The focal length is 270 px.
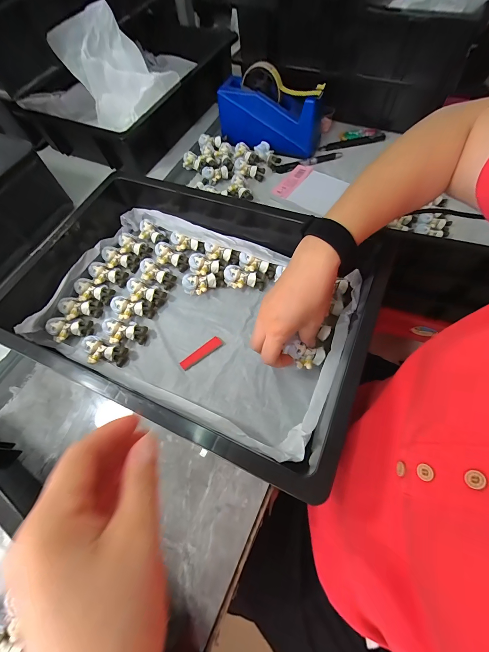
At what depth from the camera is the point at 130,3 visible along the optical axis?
0.596 metres

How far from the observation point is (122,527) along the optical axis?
125mm

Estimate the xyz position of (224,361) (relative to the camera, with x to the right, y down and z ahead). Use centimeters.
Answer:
(-2.8, 4.8, 36.8)

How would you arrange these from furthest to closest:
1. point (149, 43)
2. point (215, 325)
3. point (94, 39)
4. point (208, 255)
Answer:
point (149, 43)
point (94, 39)
point (208, 255)
point (215, 325)

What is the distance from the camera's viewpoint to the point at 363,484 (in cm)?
26.8

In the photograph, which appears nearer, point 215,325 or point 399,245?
point 215,325

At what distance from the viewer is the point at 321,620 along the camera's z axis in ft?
1.150

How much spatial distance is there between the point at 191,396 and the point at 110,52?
636 mm

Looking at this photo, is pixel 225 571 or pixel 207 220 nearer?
pixel 225 571

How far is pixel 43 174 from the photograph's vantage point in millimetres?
474

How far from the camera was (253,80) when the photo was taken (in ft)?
1.596

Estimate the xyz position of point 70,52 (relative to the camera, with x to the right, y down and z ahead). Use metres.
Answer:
(-0.329, -0.520, 0.515)

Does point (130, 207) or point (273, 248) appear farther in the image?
point (130, 207)

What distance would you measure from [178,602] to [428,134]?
0.498 meters

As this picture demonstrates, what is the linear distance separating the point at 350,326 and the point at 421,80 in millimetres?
518

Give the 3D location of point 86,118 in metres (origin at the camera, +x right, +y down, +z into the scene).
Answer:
(-0.364, -0.480, 0.628)

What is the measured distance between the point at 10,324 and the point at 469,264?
711mm

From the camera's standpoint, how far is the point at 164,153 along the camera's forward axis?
0.592m

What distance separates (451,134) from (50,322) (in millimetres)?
511

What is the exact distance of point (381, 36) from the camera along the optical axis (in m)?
0.419

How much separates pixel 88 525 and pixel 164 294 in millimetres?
328

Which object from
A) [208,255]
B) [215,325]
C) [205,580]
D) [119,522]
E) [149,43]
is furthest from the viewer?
[149,43]

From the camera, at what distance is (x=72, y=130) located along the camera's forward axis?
543 mm
